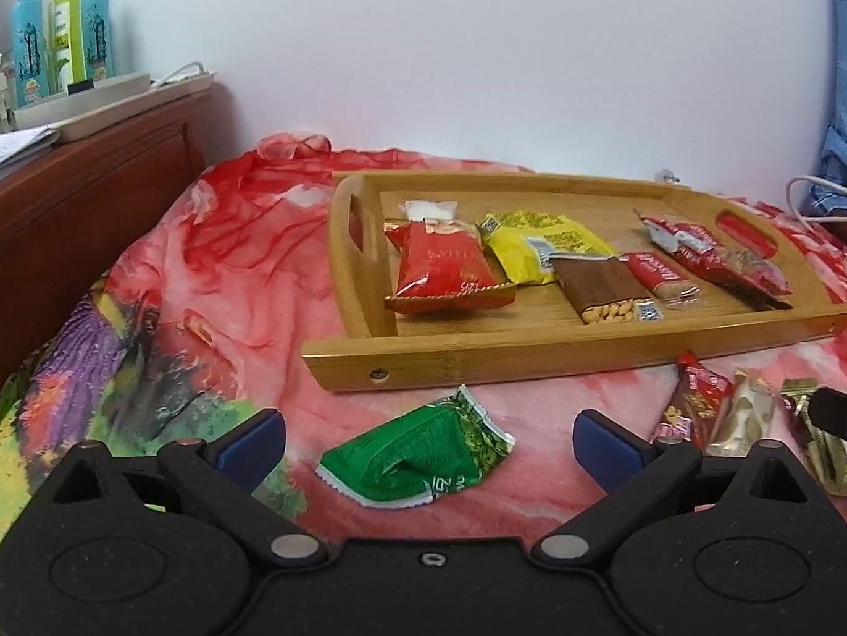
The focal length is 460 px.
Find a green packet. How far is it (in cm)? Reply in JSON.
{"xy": [420, 458], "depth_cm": 15.5}
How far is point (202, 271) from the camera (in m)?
0.29
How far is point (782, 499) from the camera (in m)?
0.07
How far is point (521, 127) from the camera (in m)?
0.59
